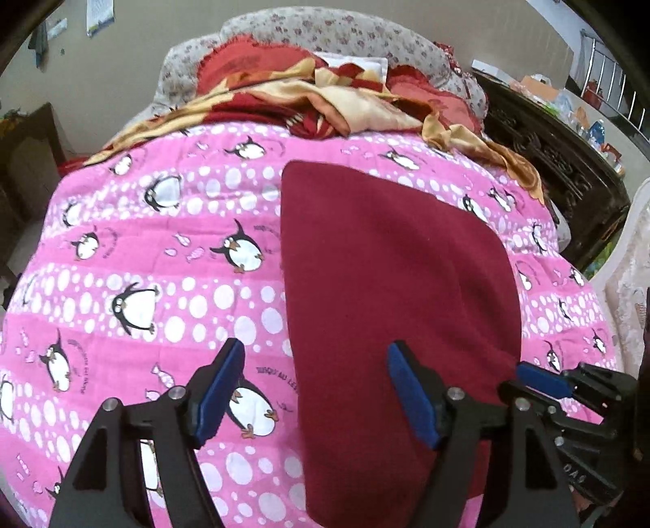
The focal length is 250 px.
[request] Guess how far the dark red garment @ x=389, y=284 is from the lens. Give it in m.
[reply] Roughly 0.16 metres from the viewpoint.
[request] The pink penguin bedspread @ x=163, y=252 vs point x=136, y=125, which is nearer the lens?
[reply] the pink penguin bedspread @ x=163, y=252
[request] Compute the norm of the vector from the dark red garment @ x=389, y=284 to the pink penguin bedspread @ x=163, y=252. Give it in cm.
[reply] 21 centimetres or so.
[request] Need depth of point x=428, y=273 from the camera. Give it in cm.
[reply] 17 centimetres or so.
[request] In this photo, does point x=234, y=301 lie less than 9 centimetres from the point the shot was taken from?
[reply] No.
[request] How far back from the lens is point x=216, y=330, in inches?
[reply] It's roughly 7 inches from the lens.
